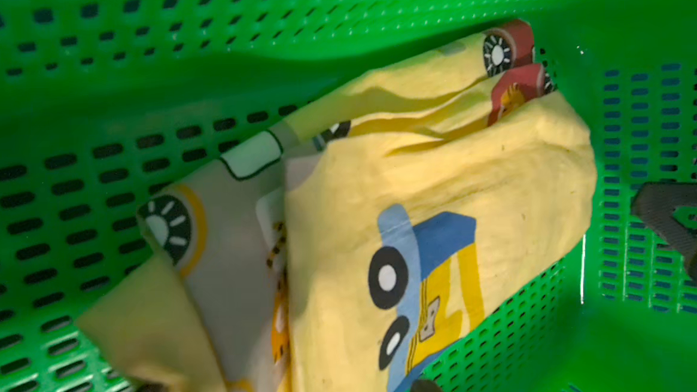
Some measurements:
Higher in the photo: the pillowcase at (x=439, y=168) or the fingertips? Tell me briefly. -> The pillowcase at (x=439, y=168) is higher in the photo.
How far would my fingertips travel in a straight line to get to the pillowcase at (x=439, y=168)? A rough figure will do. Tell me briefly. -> Roughly 8 centimeters.
